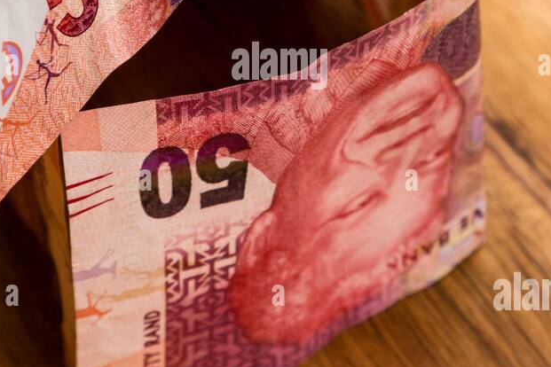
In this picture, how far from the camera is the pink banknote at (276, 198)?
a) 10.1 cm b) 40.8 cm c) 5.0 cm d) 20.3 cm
b
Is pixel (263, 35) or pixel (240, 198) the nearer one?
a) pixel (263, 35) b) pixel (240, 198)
b
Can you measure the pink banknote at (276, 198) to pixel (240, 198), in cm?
0.8 cm
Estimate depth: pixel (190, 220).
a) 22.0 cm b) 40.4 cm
b
